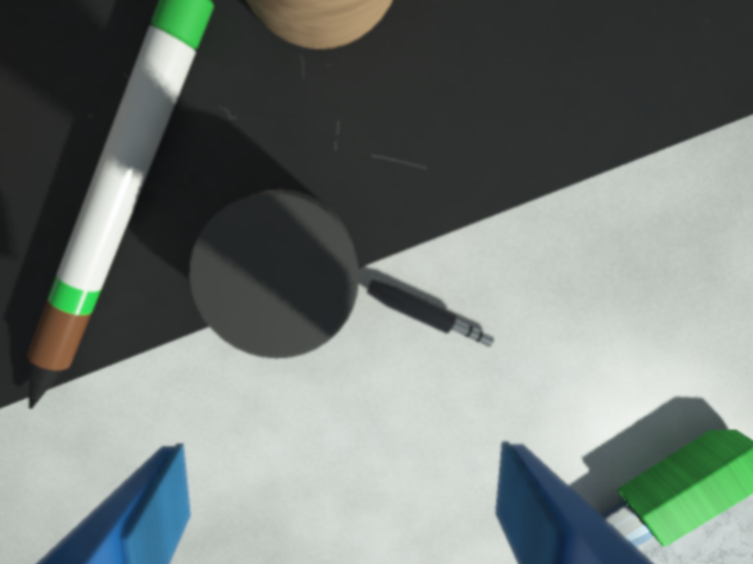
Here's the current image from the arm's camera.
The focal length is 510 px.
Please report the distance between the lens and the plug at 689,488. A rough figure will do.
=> Approx. 152 mm.
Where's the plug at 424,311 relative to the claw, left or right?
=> Right.
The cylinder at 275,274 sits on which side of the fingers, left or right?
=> Left.
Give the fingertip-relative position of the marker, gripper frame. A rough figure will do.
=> 56 mm to the left, 59 mm up and 40 mm forward.
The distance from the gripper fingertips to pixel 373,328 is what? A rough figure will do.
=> Approx. 56 mm.
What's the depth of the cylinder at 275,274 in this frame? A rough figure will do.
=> Approx. 123 mm.
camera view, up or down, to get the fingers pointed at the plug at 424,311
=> Up.
